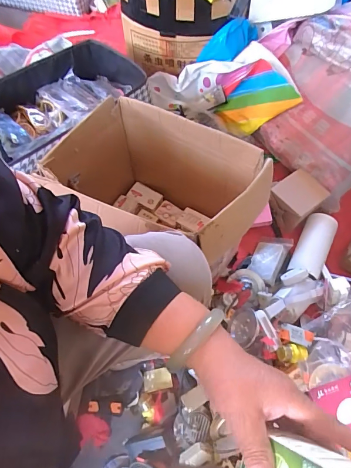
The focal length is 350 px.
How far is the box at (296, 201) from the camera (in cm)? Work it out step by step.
Edge pixels: (281, 232), (327, 190)
Physical span ≈ 16.4 cm
Span in pixels = √((327 − 281)² + (232 − 190)²) = 62 px
Distance from the camera = focal length × physical span ÷ span in pixels = 350 × 16.4 ÷ 62 = 92.6 cm
